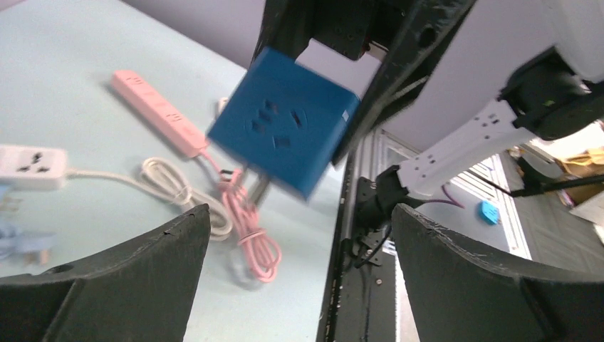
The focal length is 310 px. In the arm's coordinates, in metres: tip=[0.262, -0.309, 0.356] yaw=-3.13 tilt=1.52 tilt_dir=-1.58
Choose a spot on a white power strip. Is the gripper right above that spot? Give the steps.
White power strip: pixel (32, 165)
Where the gripper would land: (193, 331)
Error right in the image ≈ -0.246 m
Error up in the image ≈ 0.171 m
Image right, in the arm's axes = (cos(yaw), sin(yaw)) = (cos(-3.13), sin(-3.13)) = (-1.000, -0.012)
Image up, in the arm's axes = (-sin(yaw), cos(yaw)) = (0.012, -1.000)
Move = error right × image right + error up × image up = -0.246 × (-1.000, -0.012) + 0.171 × (0.012, -1.000) = (0.248, -0.168) m
New position = tip + move = (0.262, -0.309) + (0.248, -0.168) = (0.510, -0.477) m
Distance to move = √(0.248² + (-0.168)²) = 0.300 m
Lined up (within 0.02 m)? 0.300 ≥ 0.02, so no
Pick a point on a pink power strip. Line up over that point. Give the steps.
Pink power strip: pixel (174, 126)
Where the gripper would land: (193, 331)
Error right in the image ≈ -0.101 m
Error up in the image ≈ 0.302 m
Image right, in the arm's axes = (cos(yaw), sin(yaw)) = (cos(-3.13), sin(-3.13)) = (-1.000, -0.012)
Image up, in the arm's axes = (-sin(yaw), cos(yaw)) = (0.012, -1.000)
Move = error right × image right + error up × image up = -0.101 × (-1.000, -0.012) + 0.302 × (0.012, -1.000) = (0.105, -0.301) m
New position = tip + move = (0.262, -0.309) + (0.105, -0.301) = (0.367, -0.610) m
Distance to move = √(0.105² + (-0.301)²) = 0.319 m
Lined up already (within 0.02 m)? 0.319 ≥ 0.02, so no
